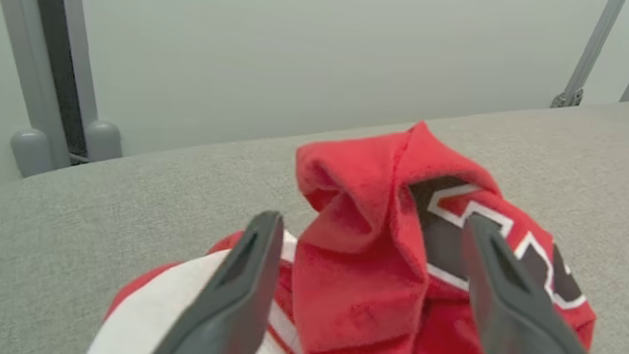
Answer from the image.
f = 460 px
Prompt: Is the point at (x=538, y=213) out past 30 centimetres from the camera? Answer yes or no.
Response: Yes.

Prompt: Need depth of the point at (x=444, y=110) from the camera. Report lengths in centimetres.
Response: 94.3 centimetres.

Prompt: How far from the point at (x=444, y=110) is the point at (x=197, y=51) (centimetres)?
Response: 52.2 centimetres.

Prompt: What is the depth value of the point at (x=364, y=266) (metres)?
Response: 0.139 metres.

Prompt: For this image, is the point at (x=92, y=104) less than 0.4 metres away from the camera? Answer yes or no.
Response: No.

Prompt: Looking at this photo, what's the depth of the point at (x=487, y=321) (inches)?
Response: 3.2 inches.

